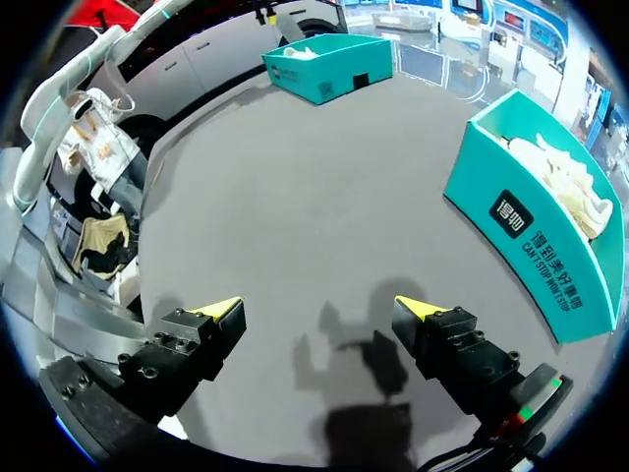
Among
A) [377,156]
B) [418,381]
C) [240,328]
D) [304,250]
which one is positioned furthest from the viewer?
[377,156]

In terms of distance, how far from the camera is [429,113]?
15.61 inches

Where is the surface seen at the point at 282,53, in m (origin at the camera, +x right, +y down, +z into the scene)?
(-0.134, -0.679, 0.598)

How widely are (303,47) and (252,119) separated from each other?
43.3cm

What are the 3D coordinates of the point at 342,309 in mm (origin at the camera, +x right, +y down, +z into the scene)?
(33, 104, 249)

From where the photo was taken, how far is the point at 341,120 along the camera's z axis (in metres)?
0.44

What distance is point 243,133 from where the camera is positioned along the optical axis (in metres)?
0.52

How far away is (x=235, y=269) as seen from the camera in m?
0.31

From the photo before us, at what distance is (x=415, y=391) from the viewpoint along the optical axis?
17.3 centimetres

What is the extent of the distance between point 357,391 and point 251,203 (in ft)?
1.15

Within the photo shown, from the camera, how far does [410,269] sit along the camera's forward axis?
0.825 ft

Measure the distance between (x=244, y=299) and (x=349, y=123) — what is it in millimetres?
413

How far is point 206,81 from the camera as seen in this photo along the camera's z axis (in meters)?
1.74

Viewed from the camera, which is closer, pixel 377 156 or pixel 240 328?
pixel 240 328

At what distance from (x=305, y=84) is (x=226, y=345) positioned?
0.59 metres

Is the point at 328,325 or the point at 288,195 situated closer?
the point at 328,325

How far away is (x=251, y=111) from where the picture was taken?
1.911 feet

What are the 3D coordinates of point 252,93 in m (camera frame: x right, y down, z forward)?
(-0.257, -0.529, 0.678)

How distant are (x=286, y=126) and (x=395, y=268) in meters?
0.42

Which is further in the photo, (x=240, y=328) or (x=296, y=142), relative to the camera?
(x=296, y=142)

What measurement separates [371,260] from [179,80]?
2.68 metres

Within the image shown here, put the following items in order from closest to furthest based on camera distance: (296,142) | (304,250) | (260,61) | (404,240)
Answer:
(404,240)
(304,250)
(296,142)
(260,61)

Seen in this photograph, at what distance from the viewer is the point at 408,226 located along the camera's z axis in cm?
28.1
